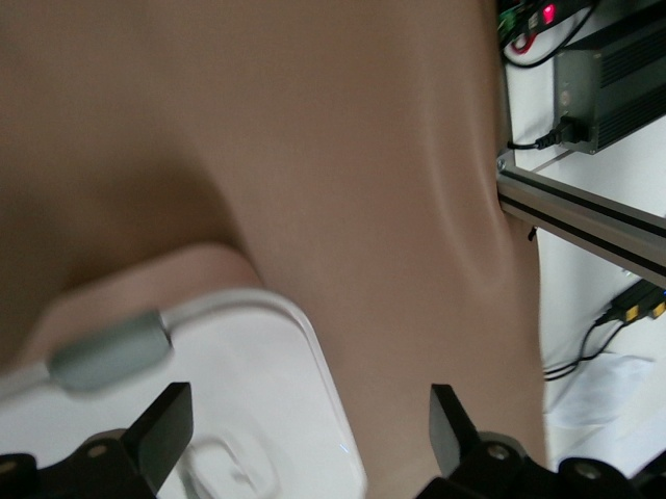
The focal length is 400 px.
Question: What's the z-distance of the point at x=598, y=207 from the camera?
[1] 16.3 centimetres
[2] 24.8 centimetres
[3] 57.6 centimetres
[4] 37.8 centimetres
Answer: [4] 37.8 centimetres

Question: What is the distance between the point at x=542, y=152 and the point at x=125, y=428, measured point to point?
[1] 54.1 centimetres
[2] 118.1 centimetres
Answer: [1] 54.1 centimetres

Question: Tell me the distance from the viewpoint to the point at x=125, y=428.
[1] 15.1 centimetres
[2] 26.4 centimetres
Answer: [2] 26.4 centimetres

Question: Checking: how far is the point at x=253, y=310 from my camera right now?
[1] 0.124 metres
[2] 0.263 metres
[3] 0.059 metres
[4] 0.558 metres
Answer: [2] 0.263 metres

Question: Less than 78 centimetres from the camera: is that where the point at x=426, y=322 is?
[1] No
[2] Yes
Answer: [2] Yes

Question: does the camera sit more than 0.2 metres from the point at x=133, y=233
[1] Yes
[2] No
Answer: [1] Yes

